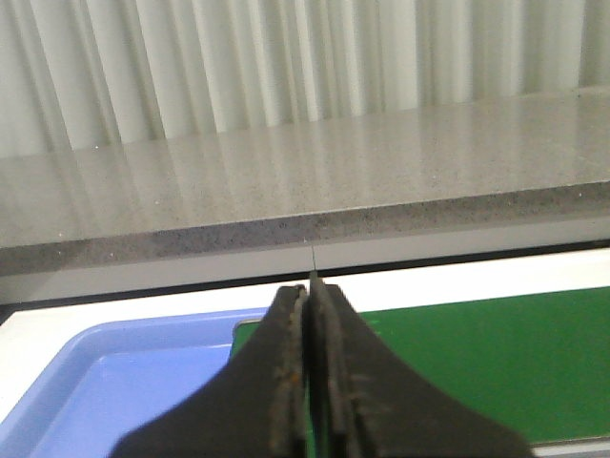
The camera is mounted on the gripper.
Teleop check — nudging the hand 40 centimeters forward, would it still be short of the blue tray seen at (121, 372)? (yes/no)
No.
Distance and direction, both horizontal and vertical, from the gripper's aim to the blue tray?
Go 18.2 centimeters to the left and 25.1 centimeters down.
